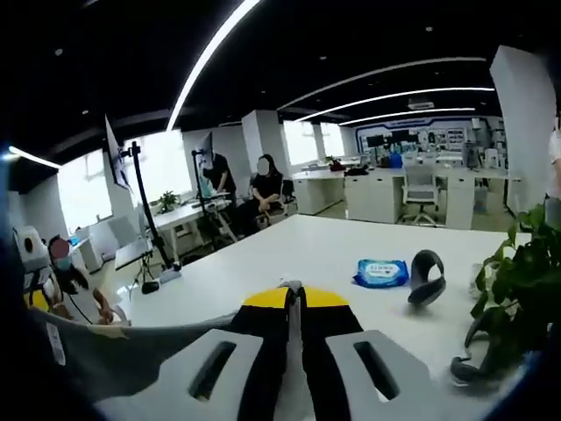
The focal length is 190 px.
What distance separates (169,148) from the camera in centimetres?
388.8

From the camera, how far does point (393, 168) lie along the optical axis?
2.86m

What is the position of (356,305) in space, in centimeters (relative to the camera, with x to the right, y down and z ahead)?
(18.1, 27.5, 43.2)

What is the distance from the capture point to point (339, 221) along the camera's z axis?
105.2 cm

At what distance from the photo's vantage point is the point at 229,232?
98.04 inches

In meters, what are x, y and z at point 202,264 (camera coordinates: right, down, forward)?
(-0.431, 0.293, 0.813)

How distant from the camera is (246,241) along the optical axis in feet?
3.35

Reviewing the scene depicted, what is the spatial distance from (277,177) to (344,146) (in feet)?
14.96

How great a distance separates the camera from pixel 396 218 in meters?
2.48

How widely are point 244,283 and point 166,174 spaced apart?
448.4 cm

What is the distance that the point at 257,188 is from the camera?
2549mm

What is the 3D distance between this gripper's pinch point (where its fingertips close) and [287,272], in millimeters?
573

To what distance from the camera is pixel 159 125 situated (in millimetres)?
3505

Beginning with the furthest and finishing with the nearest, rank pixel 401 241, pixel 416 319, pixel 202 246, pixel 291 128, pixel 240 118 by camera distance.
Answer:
pixel 291 128 → pixel 240 118 → pixel 202 246 → pixel 401 241 → pixel 416 319

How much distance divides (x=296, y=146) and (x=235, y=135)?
2.03 metres

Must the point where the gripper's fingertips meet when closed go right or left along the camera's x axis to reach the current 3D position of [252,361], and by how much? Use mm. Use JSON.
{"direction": "left", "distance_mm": 23}

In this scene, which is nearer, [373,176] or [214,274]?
[214,274]

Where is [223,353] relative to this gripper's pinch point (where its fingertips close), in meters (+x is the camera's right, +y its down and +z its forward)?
(-0.036, -0.002, -0.080)

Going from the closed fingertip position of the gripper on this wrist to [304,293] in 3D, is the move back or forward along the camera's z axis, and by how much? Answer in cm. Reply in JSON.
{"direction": "back", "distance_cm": 2.8}

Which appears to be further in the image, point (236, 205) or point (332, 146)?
point (332, 146)

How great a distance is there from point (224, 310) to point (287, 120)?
19.776ft

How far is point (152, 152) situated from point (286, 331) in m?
5.09

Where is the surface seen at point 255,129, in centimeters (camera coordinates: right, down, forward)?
(-89.2, -195.4, 445.0)

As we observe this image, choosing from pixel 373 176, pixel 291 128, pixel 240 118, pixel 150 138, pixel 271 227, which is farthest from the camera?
pixel 291 128

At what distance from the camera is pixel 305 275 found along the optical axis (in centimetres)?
62.2

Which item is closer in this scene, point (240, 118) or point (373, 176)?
point (373, 176)

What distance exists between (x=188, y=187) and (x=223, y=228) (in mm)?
2559
